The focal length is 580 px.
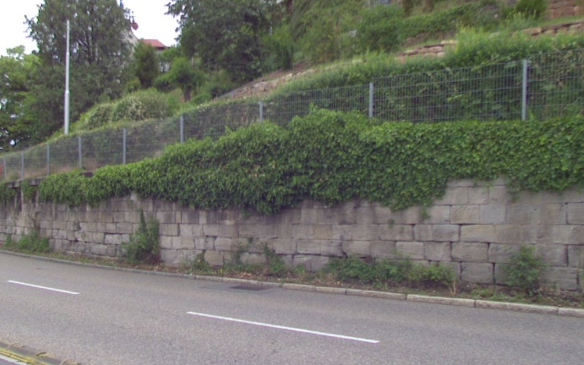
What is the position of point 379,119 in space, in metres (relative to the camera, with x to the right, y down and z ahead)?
(1.58, -1.12, 11.16)

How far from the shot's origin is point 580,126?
9177 mm

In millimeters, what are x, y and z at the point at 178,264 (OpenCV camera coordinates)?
(-2763, 1948, 13832)

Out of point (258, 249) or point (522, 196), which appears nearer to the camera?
point (522, 196)

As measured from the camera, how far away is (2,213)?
74.1ft

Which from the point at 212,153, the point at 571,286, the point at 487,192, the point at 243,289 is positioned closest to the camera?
the point at 571,286

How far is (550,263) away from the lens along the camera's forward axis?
9.21m

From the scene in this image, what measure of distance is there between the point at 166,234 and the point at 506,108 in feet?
26.3

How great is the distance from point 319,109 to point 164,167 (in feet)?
14.1

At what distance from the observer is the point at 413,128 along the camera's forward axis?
412 inches

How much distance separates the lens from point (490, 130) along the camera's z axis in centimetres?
985

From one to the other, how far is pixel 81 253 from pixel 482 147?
39.4 feet

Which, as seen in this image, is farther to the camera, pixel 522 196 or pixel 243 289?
pixel 243 289

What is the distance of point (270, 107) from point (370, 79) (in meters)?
2.42

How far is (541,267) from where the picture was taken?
930 centimetres

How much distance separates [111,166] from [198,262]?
5181mm

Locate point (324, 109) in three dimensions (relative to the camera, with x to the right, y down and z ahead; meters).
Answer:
(0.60, -1.41, 11.81)

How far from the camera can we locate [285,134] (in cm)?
1146

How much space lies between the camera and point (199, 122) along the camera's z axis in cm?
1423

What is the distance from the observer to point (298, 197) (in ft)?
38.2

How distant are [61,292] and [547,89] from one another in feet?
30.0

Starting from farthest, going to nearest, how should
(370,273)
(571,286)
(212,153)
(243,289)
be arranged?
1. (212,153)
2. (243,289)
3. (370,273)
4. (571,286)

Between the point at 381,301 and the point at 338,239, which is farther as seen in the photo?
the point at 338,239
